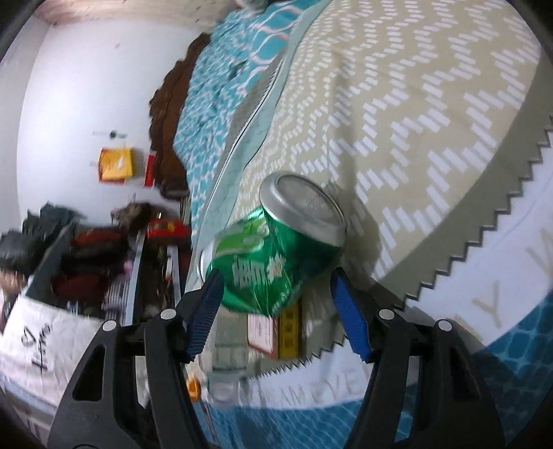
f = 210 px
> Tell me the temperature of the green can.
I can't tell the can's temperature from a photo.
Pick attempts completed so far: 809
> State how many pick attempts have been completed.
809 pick attempts
> does the camera sit more than 0.3 meters from the crushed green can at pixel (x=273, y=249)
Return JSON.
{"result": false}
> In this image, is the spot at (x=306, y=209) over 0.3 meters away from the camera? Return JSON.
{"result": false}
> For the log: distance between the spot at (x=453, y=165) and the crushed green can at pixel (x=273, y=249) in m? Return JSON.
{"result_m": 0.101}
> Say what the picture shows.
The picture shows a dented green can on a patterned surface, with dark gripper fingers in front of it and a cluttered, blurry background.
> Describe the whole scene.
A crushed green can with a silvery end lies on a surface with a pale, patterned covering, near the dark fingers of a gripper. Just beyond it is a small red and yellow item, and bands of blue pattern show at the edges of the covering. The background is blurry and cluttered, with dark, red and yellow shapes against pale areas.
